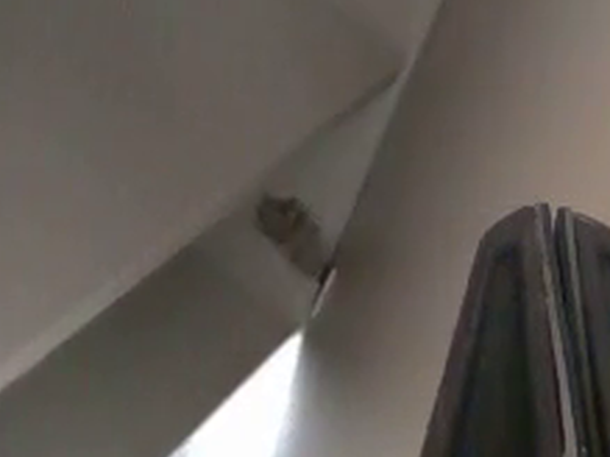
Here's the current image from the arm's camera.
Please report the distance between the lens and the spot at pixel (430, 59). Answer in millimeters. 498
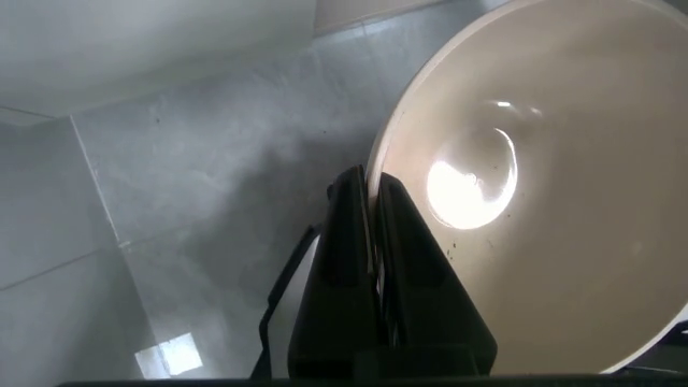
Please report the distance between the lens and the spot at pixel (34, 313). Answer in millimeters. 435
